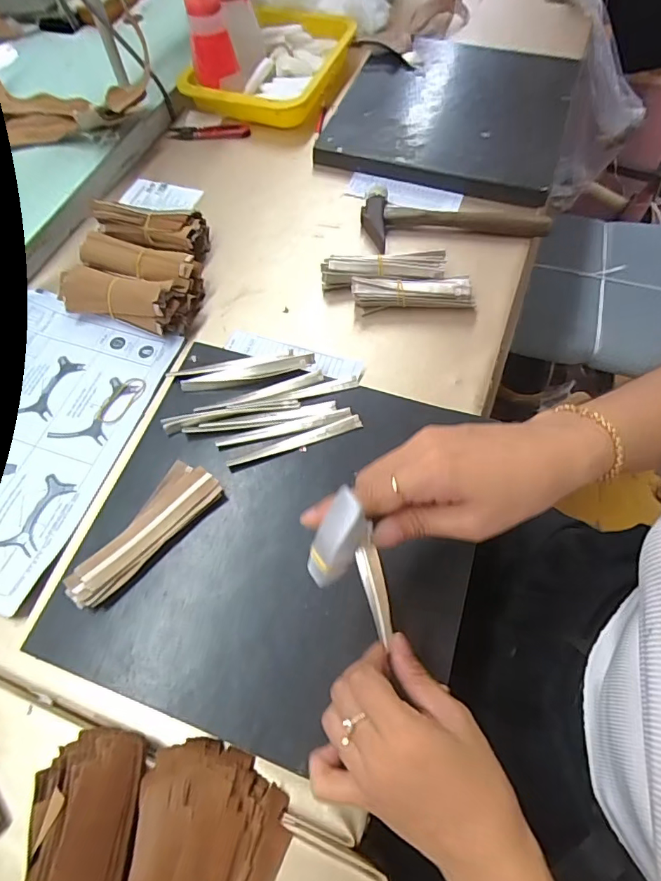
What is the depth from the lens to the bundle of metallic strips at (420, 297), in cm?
51.1
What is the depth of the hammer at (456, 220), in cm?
56.5
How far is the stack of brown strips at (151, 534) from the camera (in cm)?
38.6
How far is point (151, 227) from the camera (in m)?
0.54
